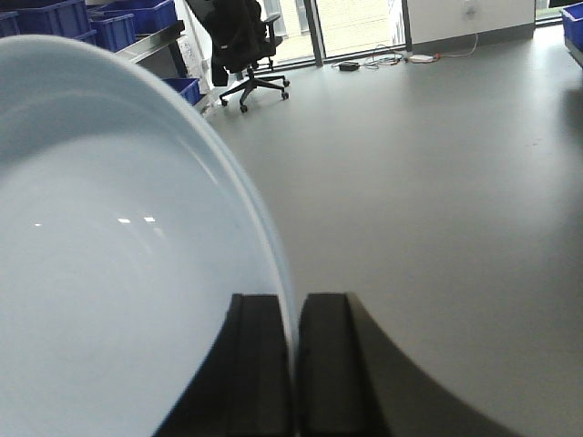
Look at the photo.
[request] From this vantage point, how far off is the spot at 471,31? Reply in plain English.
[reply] The range from the camera to the spot at 471,31 is 3.57 m.
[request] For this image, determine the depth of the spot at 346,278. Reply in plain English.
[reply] In this image, the depth of the spot at 346,278 is roughly 1.62 m.
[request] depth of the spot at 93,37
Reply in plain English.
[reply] In camera coordinates, the spot at 93,37 has a depth of 2.32 m.
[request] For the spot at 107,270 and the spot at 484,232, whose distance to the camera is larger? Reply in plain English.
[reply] Between the spot at 107,270 and the spot at 484,232, the greater distance from the camera belongs to the spot at 484,232.
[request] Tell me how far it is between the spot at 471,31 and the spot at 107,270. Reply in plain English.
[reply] Between the spot at 471,31 and the spot at 107,270, the distance is 3.95 m.
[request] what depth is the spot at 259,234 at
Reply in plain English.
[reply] Relative to the camera, the spot at 259,234 sits at a depth of 0.12 m.
